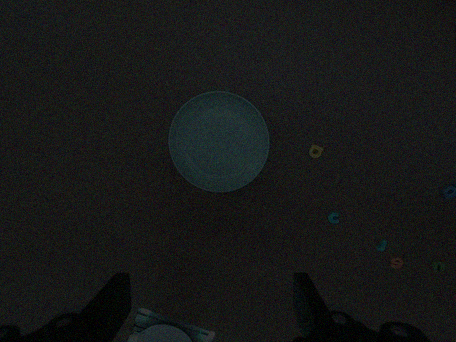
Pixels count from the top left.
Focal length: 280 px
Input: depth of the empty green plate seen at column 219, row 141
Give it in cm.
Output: approximately 55.5 centimetres
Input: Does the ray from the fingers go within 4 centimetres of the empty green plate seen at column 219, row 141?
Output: no
